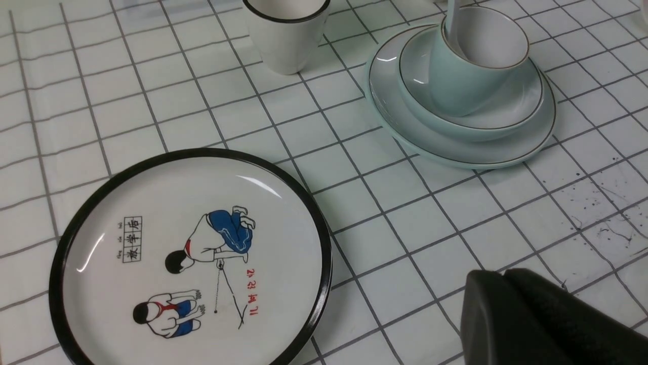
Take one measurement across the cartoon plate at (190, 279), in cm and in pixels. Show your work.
True span ≈ 18.7 cm
Opposite edges: (54, 256), (331, 256)
Apparent span = 331 − 54 = 277 px
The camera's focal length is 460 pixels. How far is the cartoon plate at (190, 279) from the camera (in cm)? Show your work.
Depth = focal length × true span / apparent span = 460 × 18.7 / 277 = 31.1 cm
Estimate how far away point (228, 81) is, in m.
0.436
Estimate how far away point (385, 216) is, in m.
0.373
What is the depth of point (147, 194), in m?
0.354
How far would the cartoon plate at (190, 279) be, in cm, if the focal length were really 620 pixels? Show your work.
Depth = focal length × true span / apparent span = 620 × 18.7 / 277 = 41.9 cm
